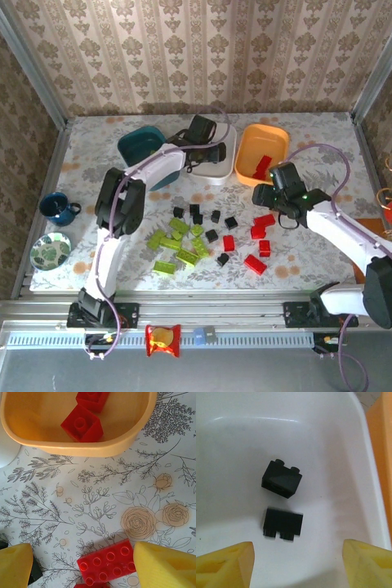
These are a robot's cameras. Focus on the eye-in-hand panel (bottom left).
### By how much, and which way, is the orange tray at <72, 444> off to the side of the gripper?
9 millimeters left

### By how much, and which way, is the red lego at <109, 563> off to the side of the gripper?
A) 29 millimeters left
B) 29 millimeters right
B)

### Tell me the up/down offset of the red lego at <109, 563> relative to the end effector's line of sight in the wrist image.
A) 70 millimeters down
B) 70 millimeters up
A)

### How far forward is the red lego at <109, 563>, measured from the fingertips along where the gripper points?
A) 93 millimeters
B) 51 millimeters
B)

